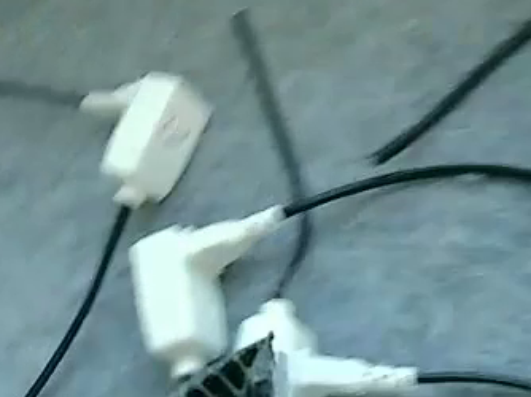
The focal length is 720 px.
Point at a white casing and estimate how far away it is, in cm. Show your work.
Pixel: (155, 137)
Edge pixels: (117, 202), (176, 77)
Apparent size = √((176 − 117)² + (202 − 77)²) = 138 px
Actual size ≈ 6.1 cm
Distance from the camera = focal length × actual size / apparent size = 720 × 6.1 / 138 = 31.8 cm
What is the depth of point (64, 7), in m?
0.418
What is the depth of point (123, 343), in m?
0.303
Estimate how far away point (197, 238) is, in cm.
27.9
